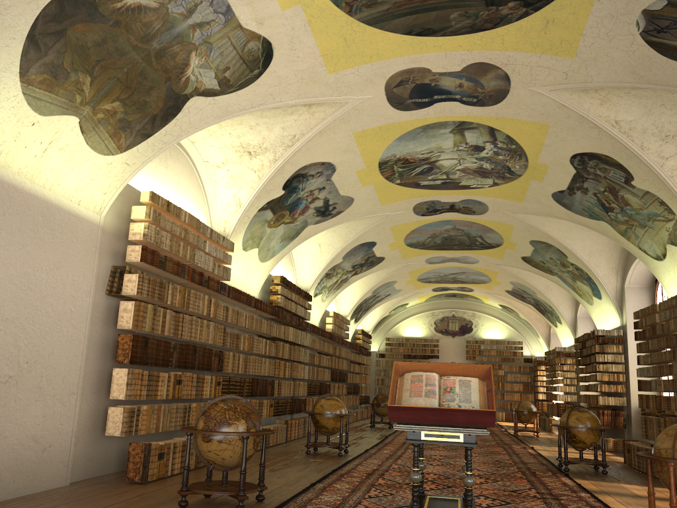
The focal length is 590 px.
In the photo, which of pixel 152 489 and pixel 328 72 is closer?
pixel 152 489

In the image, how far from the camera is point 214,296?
1410 centimetres

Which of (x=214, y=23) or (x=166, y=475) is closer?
(x=214, y=23)

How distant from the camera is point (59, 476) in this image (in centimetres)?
859

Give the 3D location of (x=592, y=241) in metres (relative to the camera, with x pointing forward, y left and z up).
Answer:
(18.85, -8.17, 0.79)

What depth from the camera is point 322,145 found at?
1327cm

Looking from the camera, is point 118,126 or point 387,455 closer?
point 118,126

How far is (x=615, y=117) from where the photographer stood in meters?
11.3

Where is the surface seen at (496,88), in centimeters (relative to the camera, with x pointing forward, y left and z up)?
(1142, -307, 345)

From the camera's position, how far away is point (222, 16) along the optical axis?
8483 mm

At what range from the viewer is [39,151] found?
7.97 metres

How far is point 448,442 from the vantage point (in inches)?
275

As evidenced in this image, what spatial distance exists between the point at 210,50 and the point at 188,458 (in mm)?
5974

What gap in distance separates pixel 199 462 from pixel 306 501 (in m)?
3.48

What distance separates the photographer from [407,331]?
125 ft

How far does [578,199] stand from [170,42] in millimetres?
11252

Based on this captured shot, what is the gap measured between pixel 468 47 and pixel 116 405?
873 cm

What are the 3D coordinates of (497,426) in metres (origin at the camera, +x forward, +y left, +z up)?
(28.65, -7.77, -7.84)

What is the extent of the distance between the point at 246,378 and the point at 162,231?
5495mm

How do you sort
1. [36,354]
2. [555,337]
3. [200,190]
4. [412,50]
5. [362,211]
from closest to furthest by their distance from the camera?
[36,354], [412,50], [200,190], [362,211], [555,337]

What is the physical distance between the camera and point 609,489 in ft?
34.9

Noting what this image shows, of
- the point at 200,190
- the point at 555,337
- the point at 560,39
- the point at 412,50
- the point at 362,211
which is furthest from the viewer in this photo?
the point at 555,337

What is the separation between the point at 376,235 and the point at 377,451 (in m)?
8.44
